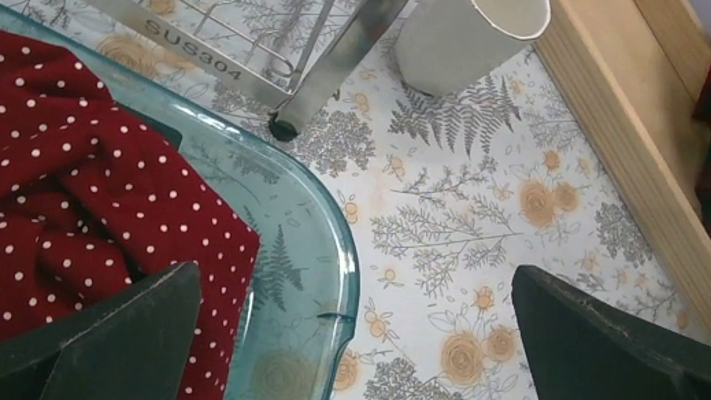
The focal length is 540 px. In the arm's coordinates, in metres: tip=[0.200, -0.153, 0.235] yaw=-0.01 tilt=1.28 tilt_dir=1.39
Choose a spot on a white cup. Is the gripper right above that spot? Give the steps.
White cup: pixel (455, 36)
Where the gripper would land: (217, 337)
Offset right in the picture ≈ 0.147 m
Offset up in the picture ≈ 0.222 m
Picture right, in the arm's axes = (cos(yaw), sin(yaw)) = (cos(-0.01), sin(-0.01)) = (1.000, -0.010)
Picture up, in the arm's axes = (-sin(yaw), cos(yaw)) = (0.010, 1.000)
Move = offset right × picture right + offset up × picture up = 0.147 × (1.000, -0.010) + 0.222 × (0.010, 1.000) = (0.149, 0.221) m
Goal = tip + move = (0.200, -0.153) + (0.149, 0.221) = (0.349, 0.068) m
Length of the move = √(0.149² + 0.221²) = 0.267 m
Lined up (within 0.02 m)? 0.267 ≥ 0.02, so no
